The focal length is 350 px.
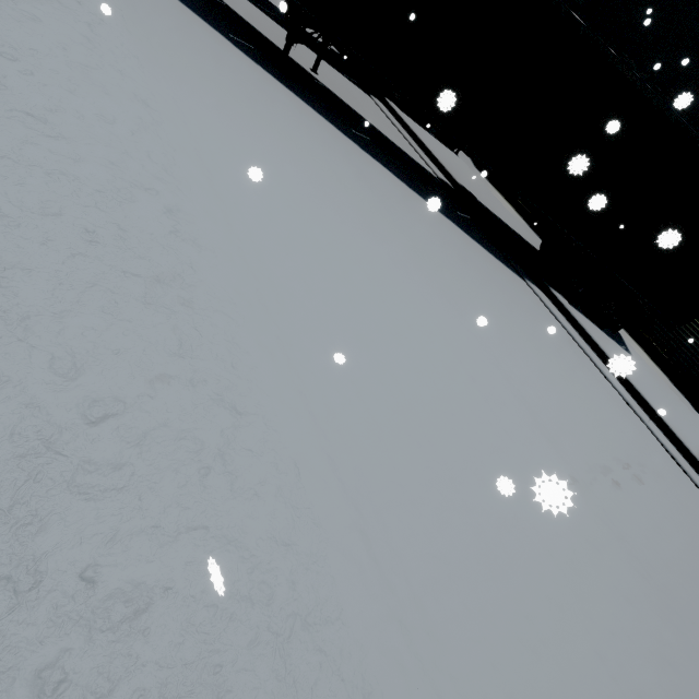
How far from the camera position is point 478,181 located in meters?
13.0

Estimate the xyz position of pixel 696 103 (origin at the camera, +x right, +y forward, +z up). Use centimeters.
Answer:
(1143, 1152, 812)

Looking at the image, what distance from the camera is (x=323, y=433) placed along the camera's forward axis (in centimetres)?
314

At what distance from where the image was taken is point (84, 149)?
11.5 ft

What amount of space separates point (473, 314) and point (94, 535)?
6034mm

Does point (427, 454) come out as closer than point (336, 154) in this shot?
Yes

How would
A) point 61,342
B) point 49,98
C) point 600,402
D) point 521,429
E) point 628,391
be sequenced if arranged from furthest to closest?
1. point 628,391
2. point 600,402
3. point 521,429
4. point 49,98
5. point 61,342

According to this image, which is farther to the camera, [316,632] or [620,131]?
[620,131]

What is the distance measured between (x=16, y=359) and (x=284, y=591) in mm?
2172

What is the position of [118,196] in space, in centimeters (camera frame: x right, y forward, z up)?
(-222, 336, 147)

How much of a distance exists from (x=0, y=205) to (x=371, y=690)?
4.30 meters

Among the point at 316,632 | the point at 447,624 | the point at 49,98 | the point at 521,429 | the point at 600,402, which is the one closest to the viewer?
the point at 316,632

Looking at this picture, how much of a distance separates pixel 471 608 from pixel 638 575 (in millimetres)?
3084

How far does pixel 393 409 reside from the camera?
12.5 ft

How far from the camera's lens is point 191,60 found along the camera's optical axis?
642cm

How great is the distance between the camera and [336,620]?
230 cm

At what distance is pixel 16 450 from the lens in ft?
6.17

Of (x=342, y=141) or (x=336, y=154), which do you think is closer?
(x=336, y=154)

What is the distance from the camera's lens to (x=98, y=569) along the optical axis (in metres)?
1.78

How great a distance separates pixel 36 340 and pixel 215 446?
1.32 meters

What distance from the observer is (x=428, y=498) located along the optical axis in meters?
3.34

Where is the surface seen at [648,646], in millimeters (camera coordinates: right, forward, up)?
(3185, 3727, -3162)

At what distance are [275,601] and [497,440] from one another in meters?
3.32
